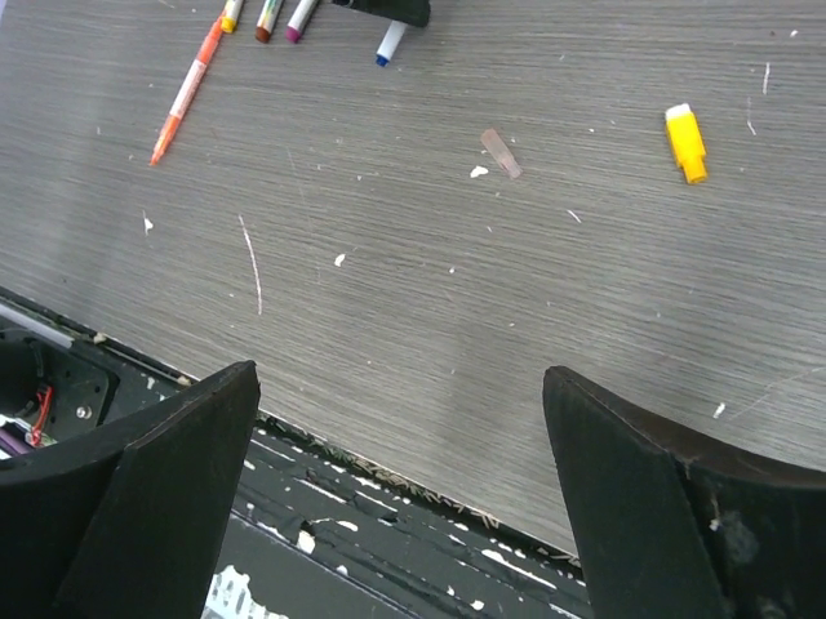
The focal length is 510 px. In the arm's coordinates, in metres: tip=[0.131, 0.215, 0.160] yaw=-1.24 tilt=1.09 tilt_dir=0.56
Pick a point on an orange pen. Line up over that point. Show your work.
Orange pen: at (211, 44)
Going straight down, the gripper lands at: (510, 387)
Error right in the image ≈ -0.229 m
Error up in the image ≈ 0.278 m
Image right, in the arm's axes = (cos(yaw), sin(yaw)) = (cos(-1.24), sin(-1.24)) = (0.325, -0.946)
Image up, in the arm's axes = (-sin(yaw), cos(yaw)) = (0.946, 0.325)
Move = error right × image right + error up × image up = -0.229 × (0.325, -0.946) + 0.278 × (0.946, 0.325) = (0.189, 0.307) m
Goal = tip + move = (0.131, 0.215) + (0.189, 0.307) = (0.320, 0.522) m
Length of the move = √(0.189² + 0.307²) = 0.361 m
Lined up already (within 0.02 m)? 0.361 ≥ 0.02, so no
